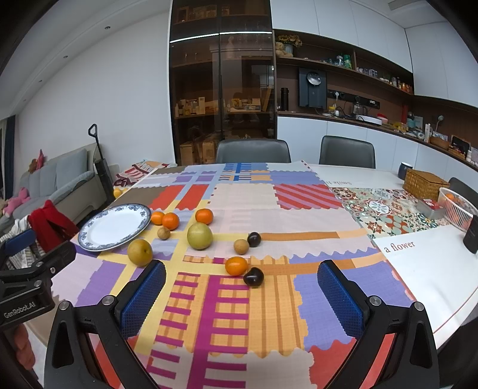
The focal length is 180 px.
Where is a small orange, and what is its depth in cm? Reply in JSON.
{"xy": [205, 215], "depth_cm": 38.7}
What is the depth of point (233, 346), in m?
0.17
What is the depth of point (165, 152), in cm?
172.6
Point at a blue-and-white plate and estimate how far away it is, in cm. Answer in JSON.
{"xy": [115, 226], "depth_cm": 39.0}
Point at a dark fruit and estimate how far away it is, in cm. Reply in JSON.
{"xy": [253, 279], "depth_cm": 24.6}
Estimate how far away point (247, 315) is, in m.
0.21
